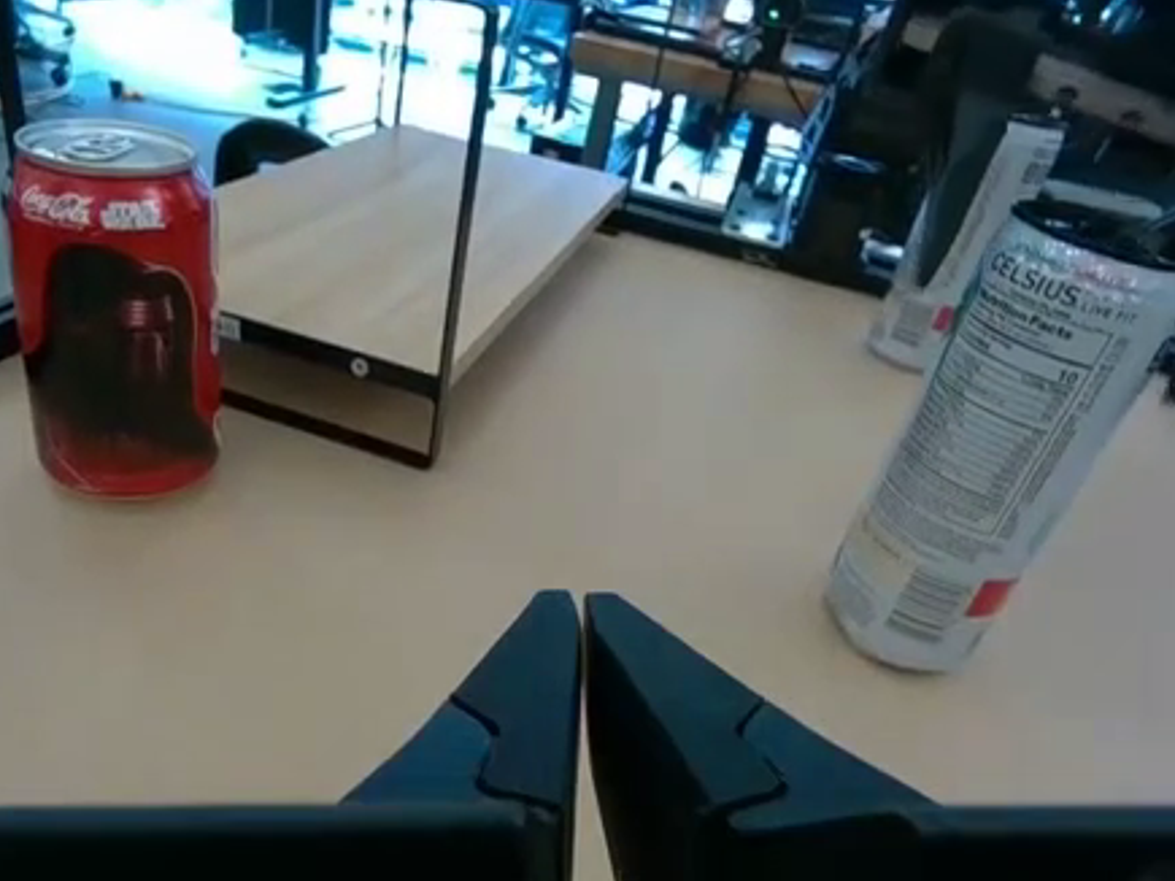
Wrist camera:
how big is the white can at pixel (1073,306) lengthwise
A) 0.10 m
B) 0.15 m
B

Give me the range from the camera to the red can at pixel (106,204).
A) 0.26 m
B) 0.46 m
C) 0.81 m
A

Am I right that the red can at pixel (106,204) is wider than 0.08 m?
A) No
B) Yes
A

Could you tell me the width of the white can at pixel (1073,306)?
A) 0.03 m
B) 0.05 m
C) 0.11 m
B

